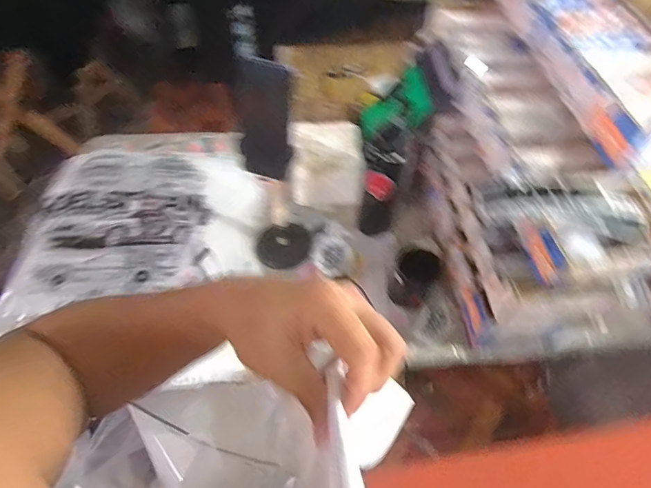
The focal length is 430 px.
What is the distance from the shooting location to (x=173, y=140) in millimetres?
1065

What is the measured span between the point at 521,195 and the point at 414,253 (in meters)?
0.275

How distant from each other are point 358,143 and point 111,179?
1.773 feet

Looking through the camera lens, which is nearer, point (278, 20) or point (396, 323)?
point (396, 323)

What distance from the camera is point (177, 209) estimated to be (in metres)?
0.927

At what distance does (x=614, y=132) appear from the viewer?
561 mm

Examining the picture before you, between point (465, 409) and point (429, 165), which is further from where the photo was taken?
point (465, 409)

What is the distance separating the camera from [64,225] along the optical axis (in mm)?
897

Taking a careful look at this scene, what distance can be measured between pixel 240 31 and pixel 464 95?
110.7 cm

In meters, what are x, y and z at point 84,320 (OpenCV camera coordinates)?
(-0.182, 0.059, 0.343)

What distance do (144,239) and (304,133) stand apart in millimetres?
383

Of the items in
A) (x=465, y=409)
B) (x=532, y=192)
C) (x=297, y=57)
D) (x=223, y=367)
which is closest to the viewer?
(x=532, y=192)

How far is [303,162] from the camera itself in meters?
0.884

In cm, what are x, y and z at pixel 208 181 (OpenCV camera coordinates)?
(-26.7, -14.4, 102.0)

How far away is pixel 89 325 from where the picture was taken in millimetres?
342

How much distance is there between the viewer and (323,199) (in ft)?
3.042

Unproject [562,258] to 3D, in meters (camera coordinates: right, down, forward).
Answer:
(0.305, 0.019, 0.531)

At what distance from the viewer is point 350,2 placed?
1544mm

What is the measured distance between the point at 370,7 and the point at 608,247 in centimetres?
134.2

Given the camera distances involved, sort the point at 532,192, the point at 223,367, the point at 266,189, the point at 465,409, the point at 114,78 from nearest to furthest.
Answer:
the point at 532,192
the point at 223,367
the point at 266,189
the point at 465,409
the point at 114,78

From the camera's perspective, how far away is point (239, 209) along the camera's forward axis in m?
0.991

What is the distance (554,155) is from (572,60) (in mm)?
151
